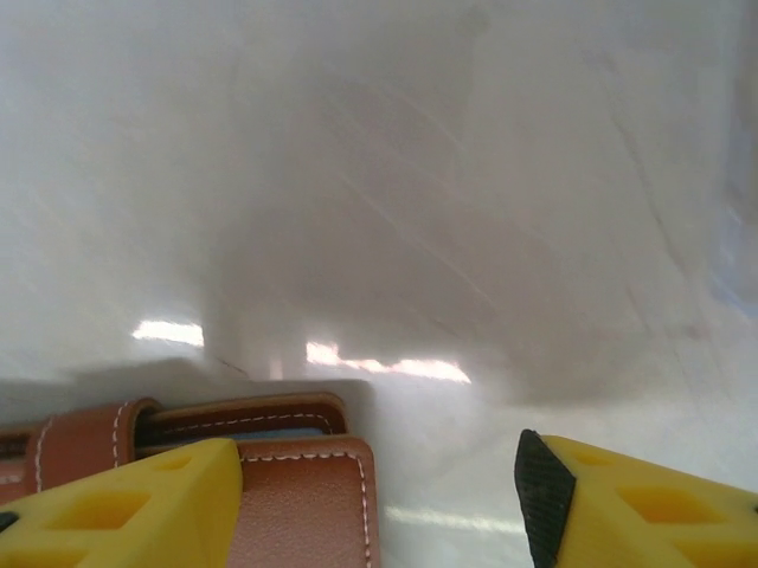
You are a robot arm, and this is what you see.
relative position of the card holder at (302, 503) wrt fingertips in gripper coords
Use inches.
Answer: left 0.6; down 0.4; back 0.1
